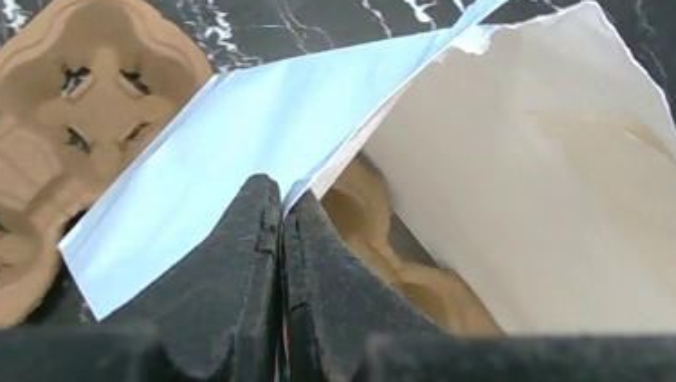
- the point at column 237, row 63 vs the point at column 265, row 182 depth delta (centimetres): 31.6
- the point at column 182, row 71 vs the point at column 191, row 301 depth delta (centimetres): 32.0
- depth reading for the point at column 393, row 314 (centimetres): 8.5
